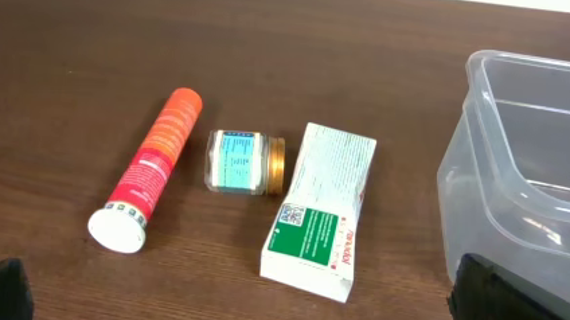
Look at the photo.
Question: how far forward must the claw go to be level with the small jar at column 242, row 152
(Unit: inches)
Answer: 6.9

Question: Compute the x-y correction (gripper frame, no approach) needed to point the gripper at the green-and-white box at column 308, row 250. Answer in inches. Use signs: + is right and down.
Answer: [1.4, 3.8]

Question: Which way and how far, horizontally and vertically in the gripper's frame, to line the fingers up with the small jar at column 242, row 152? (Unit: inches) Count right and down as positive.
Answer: [-0.1, 2.7]

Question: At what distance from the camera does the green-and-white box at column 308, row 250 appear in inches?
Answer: 9.5

